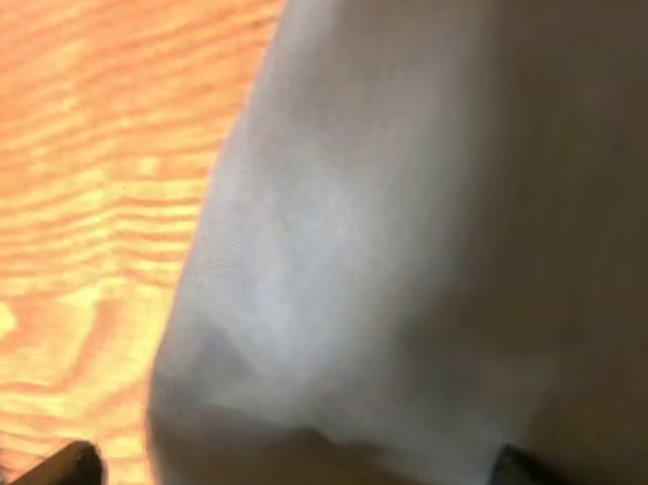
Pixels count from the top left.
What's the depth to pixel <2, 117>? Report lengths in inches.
Pixel <2, 117> sits 5.7 inches from the camera.
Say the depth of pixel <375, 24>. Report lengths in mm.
Measured from the camera, pixel <375, 24> is 94 millimetres away.
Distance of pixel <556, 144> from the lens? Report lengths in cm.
From where the picture was taken, pixel <556, 144> is about 8.7 centimetres away.
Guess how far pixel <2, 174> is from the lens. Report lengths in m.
From the lens, pixel <2, 174> is about 0.150 metres away.
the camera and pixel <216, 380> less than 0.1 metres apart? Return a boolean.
false
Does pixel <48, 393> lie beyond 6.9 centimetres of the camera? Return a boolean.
true
